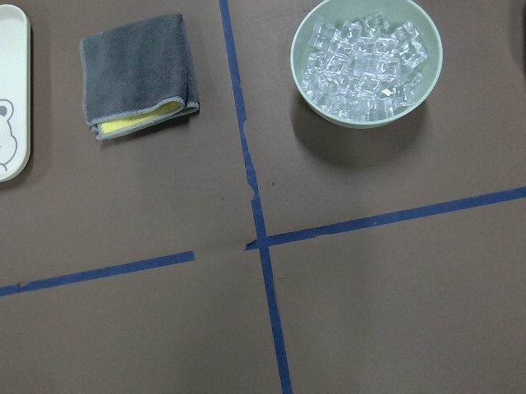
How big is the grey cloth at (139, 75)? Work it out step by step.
Actual size ~ 12.4 cm
Opposite edges: (84, 89), (192, 63)
Size in the image = sqrt((192 - 84)**2 + (89 - 63)**2) = 111 px
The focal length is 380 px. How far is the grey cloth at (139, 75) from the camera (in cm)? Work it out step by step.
Distance = focal length * actual size / size in the image = 380 * 12.4 / 111 = 42.5 cm
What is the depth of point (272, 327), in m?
0.367
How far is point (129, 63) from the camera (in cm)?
42.0
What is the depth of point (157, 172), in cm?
40.9
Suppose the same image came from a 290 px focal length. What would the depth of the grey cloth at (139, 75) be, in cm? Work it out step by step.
Distance = focal length * actual size / size in the image = 290 * 12.4 / 111 = 32.4 cm
